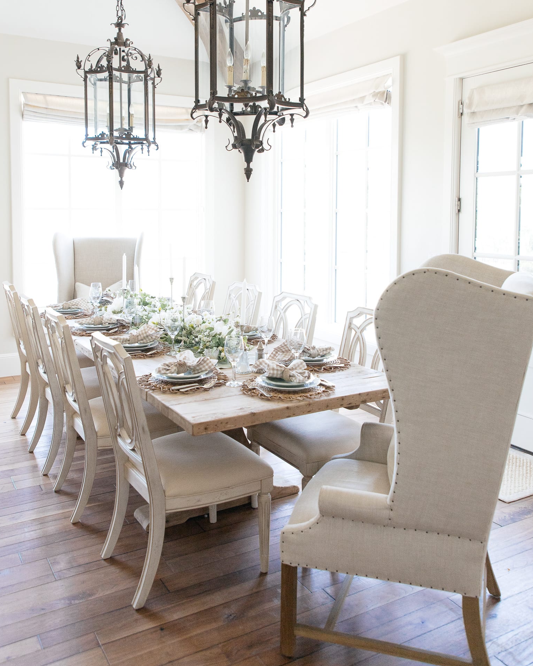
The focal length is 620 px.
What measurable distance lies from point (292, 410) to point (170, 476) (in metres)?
0.47

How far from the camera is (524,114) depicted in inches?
133

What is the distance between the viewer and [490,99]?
359 centimetres

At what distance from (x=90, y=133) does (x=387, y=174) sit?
2.16m

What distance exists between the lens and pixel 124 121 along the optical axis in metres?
3.49

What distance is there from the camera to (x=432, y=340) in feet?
4.78

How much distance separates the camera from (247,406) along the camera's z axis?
6.68 ft

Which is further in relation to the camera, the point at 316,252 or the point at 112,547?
the point at 316,252

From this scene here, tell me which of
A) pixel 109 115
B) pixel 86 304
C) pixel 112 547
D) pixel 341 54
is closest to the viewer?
pixel 112 547

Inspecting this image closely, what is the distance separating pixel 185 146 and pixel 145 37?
1.03 m

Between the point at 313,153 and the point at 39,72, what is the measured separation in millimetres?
2441

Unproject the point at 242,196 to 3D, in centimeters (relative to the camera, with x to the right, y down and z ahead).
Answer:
(-25, -141, 638)

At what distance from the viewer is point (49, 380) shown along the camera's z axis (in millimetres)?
3194

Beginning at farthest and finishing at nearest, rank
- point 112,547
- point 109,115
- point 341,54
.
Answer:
point 341,54 > point 109,115 > point 112,547

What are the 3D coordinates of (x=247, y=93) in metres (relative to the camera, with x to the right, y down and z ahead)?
(-0.07, -0.91, 2.36)

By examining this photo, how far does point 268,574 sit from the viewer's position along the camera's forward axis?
2.29 m

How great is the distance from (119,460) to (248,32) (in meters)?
1.68

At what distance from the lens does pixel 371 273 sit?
488 cm

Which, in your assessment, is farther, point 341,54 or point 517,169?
point 341,54

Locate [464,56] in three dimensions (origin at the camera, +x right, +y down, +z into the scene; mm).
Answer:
(1195, -1668, 3730)

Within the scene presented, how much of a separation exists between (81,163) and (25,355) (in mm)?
2438

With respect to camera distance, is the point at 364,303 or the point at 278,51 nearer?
the point at 278,51

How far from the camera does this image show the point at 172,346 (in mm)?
2837
